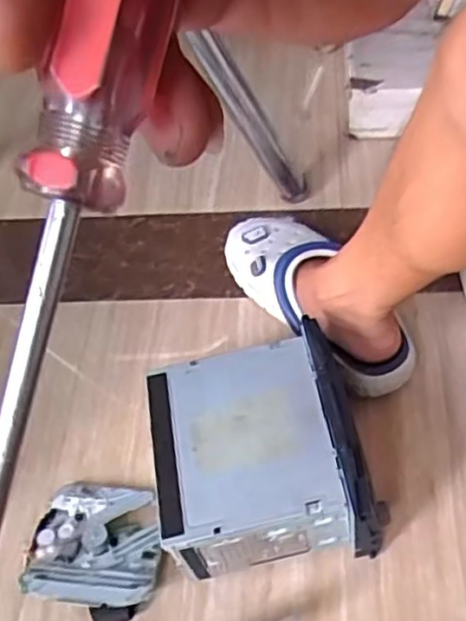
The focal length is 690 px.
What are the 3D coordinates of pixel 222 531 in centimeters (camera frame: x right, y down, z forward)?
(-0.8, 18.0, 55.5)

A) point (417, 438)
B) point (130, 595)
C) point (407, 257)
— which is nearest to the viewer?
point (407, 257)

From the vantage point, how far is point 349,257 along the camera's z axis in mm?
639

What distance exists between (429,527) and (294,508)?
16.6cm

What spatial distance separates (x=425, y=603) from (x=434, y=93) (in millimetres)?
436

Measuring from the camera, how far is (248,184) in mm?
900

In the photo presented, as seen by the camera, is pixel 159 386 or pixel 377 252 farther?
pixel 159 386

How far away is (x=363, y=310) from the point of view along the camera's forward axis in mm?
656

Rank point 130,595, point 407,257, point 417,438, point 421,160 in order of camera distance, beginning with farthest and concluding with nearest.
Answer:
point 417,438
point 130,595
point 407,257
point 421,160

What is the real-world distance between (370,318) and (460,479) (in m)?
0.189

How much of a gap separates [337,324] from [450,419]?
177 mm

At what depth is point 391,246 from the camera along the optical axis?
543 mm

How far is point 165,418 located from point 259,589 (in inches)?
7.09

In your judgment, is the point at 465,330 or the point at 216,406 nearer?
the point at 216,406

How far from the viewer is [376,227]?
0.567 meters

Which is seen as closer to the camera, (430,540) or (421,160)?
(421,160)

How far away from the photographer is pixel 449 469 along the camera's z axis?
0.681 meters

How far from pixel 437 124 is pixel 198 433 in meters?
0.326

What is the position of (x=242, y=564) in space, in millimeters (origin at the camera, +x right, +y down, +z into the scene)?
(9, 234, 625)

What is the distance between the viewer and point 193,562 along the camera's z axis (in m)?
0.602

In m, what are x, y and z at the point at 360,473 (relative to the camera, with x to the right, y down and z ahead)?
(0.105, 0.135, 0.556)

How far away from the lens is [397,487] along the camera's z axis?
0.668 metres

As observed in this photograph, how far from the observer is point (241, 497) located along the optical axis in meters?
0.567
